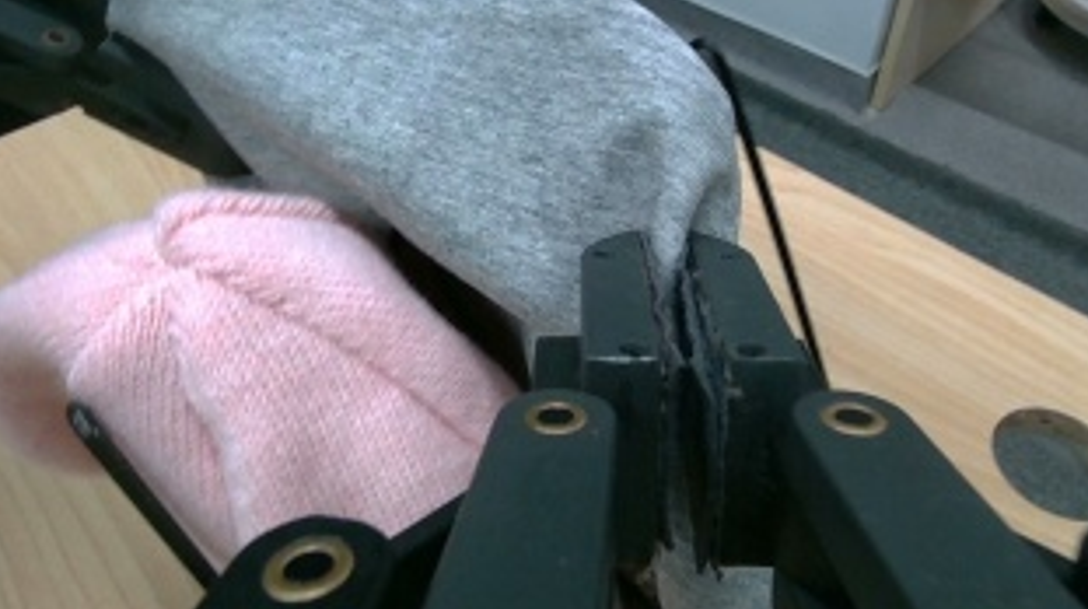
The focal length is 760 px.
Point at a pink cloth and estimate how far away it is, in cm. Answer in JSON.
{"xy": [292, 397], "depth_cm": 11.6}
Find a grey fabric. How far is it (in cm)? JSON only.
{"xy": [435, 82], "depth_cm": 12.7}
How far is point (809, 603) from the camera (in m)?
0.069
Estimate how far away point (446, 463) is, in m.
0.122
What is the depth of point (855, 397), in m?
0.072
